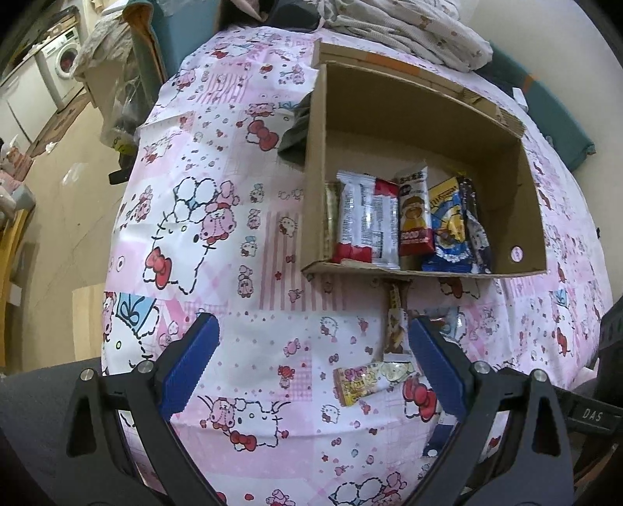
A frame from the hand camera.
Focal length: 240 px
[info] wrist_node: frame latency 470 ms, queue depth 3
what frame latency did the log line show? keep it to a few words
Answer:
470 ms
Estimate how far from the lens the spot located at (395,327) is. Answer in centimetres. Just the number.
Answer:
20.9
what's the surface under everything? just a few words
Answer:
a pink hello kitty cloth
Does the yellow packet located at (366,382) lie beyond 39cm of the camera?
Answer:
nope
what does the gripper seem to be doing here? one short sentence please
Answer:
it seems to be sorting snack packets into or out of a cardboard box.
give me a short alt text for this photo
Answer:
gripper near an open box of snacks
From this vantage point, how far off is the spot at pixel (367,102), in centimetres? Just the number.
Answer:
21.5
